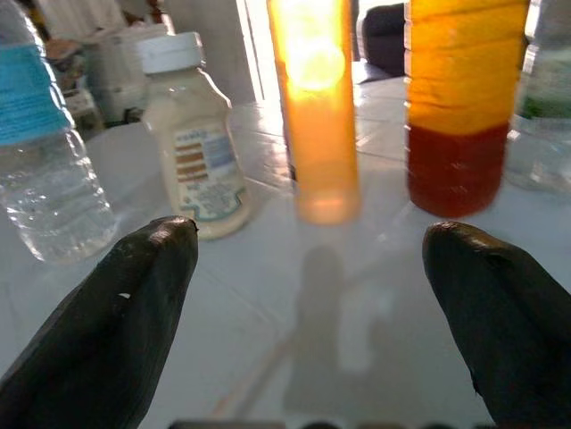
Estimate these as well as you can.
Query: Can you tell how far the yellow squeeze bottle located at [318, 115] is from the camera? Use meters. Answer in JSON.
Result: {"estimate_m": 0.231}
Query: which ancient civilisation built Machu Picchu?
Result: The Inca built Machu Picchu.
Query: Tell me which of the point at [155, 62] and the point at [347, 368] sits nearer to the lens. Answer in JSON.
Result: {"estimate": "point at [347, 368]"}
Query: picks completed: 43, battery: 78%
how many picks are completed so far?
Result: 43 picks are completed.
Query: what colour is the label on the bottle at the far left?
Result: Light blue
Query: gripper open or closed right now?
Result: Open
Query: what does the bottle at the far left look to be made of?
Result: It looks like clear plastic.
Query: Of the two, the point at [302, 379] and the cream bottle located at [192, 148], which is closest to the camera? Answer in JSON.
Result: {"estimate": "point at [302, 379]"}
